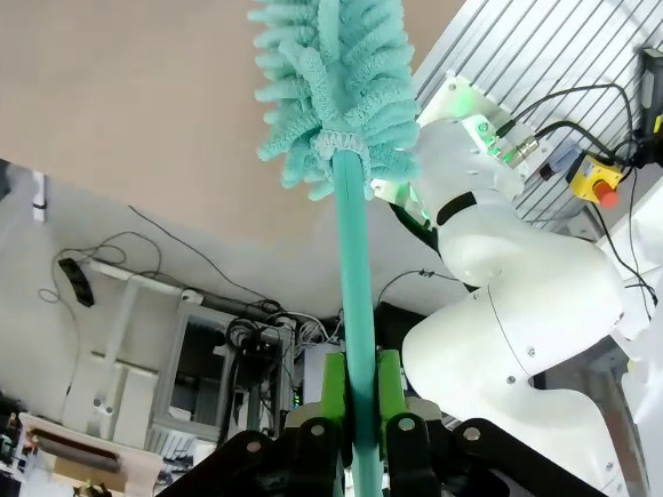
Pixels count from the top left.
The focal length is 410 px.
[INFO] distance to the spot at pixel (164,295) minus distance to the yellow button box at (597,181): 54.5 inches.
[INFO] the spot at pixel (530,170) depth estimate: 26.2 inches.
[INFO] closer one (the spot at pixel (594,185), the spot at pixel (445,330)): The spot at pixel (445,330).
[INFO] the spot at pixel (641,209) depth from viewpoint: 23.9 inches.
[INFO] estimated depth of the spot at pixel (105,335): 89.8 inches.
